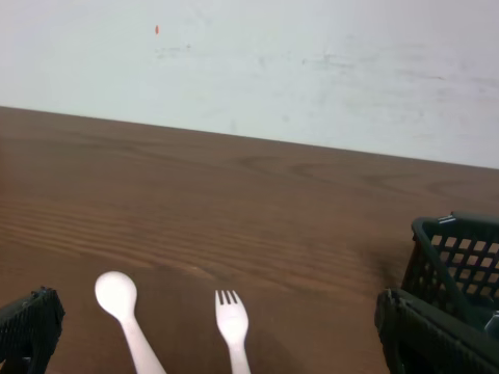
### Which way is the black basket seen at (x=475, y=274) from the gripper, left or right?
right

### Is the spoon less than 90 millimetres from where the fingers end?
No.

### The black basket — how far ahead of the fingertips along the approach axis?
165 millimetres in the pointing direction.

